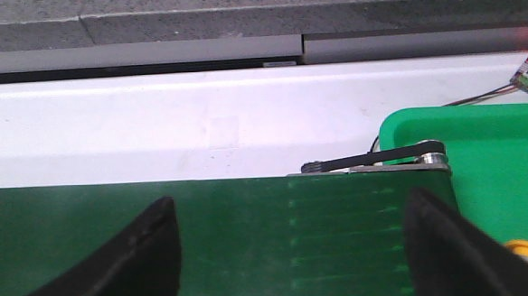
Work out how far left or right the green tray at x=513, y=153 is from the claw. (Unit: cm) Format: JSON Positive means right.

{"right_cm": 21.1}

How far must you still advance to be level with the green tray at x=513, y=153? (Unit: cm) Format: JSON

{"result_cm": 28.8}

